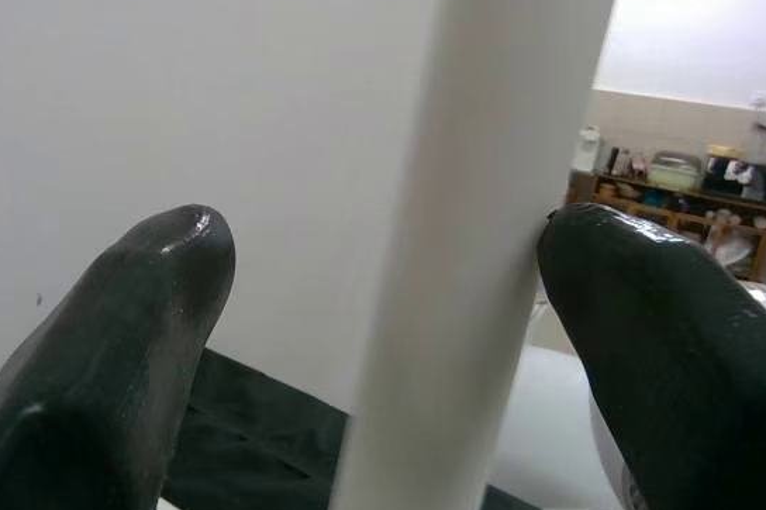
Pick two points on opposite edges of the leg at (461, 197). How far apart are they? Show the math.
Real size: about 2.4 cm
Edges: (404, 185), (543, 215)
Apparent size = sqrt((543 - 404)^2 + (215 - 185)^2) = 142 px
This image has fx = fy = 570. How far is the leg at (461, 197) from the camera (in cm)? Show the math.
Depth = focal length * real size / apparent size = 570 * 2.4 / 142 = 9.6 cm
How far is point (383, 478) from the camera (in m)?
0.103
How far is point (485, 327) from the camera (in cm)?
9.7
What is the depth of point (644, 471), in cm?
7.2
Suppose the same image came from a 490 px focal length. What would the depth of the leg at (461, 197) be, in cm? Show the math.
Depth = focal length * real size / apparent size = 490 * 2.4 / 142 = 8.3 cm
